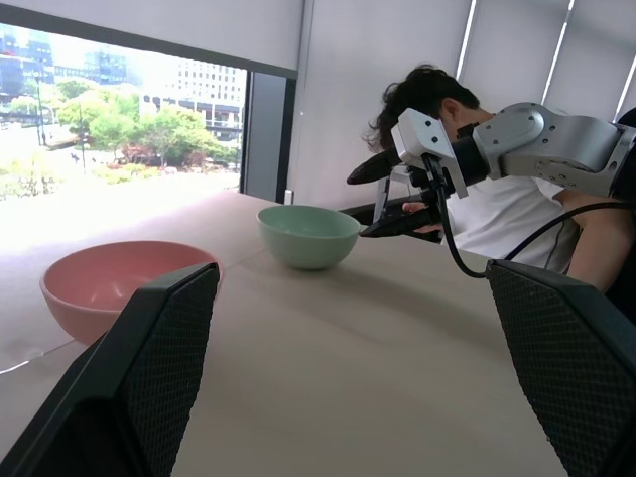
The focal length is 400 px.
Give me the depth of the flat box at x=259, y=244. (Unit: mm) Not in the image.
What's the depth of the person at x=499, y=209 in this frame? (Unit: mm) Approx. 897 mm.
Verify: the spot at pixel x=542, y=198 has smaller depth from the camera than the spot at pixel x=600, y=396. No.
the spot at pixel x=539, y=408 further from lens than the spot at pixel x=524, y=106 No.
